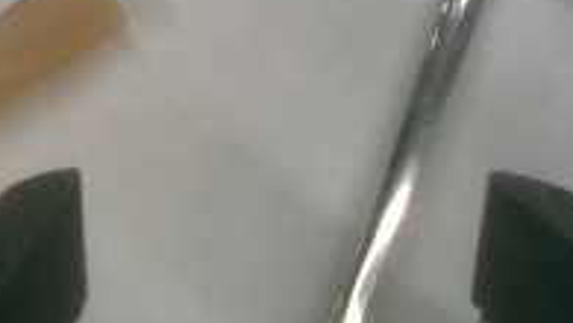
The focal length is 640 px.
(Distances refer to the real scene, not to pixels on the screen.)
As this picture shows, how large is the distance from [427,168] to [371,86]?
24 millimetres

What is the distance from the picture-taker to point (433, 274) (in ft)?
0.47

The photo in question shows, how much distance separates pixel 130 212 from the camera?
0.15m

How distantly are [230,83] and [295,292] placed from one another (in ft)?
0.17

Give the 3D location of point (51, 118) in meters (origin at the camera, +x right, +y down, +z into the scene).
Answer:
(-0.059, -0.011, 0.155)

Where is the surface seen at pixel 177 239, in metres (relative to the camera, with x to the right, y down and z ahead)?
(-0.025, 0.018, 0.145)

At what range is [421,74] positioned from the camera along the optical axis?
15.7 centimetres

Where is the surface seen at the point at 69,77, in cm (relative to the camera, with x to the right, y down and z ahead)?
(-5.6, -2.1, 15.8)

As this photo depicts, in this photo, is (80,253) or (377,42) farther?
(377,42)

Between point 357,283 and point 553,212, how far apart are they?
0.203ft

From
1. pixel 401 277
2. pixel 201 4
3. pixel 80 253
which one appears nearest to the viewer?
pixel 80 253

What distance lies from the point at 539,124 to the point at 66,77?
114 millimetres

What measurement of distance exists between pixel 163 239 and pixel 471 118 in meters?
0.08

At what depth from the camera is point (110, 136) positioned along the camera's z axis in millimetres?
153

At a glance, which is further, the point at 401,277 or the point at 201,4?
the point at 201,4

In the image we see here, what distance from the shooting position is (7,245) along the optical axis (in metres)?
0.07

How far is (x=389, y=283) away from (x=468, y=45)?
2.41 inches

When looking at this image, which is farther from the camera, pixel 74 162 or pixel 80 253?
pixel 74 162

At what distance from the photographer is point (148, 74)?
0.16 meters

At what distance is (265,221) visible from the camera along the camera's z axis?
0.15 m

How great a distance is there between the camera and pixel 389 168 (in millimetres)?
150

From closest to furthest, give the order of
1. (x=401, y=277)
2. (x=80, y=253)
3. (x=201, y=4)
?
(x=80, y=253) < (x=401, y=277) < (x=201, y=4)

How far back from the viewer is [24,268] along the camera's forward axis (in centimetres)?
7.0
